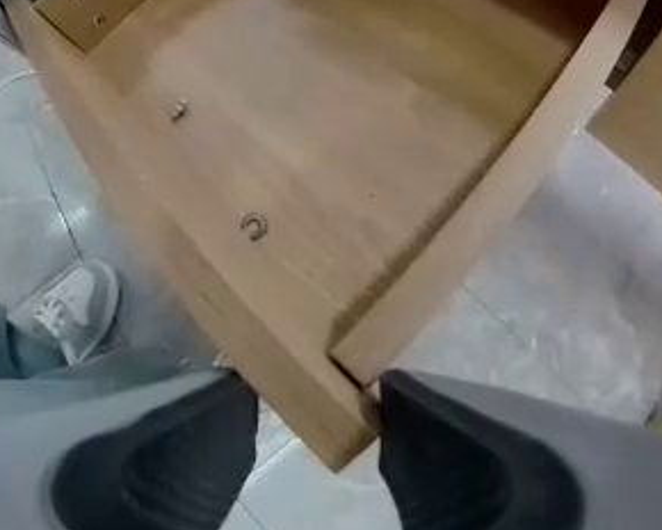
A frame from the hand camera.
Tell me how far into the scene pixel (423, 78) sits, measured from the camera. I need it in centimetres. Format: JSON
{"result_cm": 17.5}
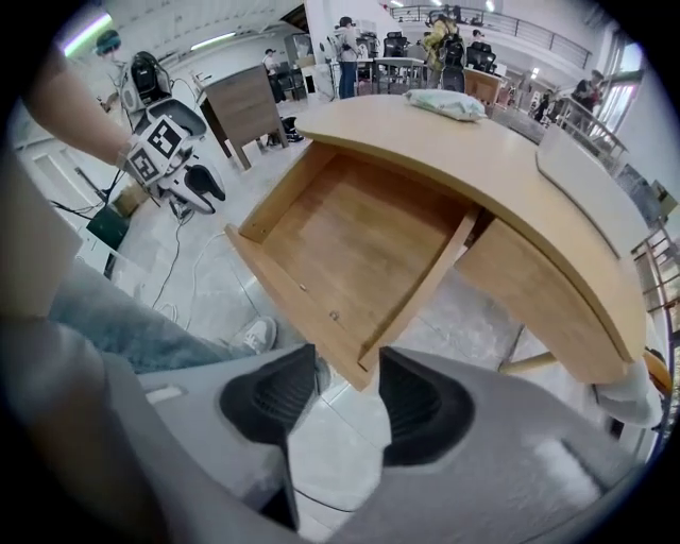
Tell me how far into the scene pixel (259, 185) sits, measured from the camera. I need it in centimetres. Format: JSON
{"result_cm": 104.0}
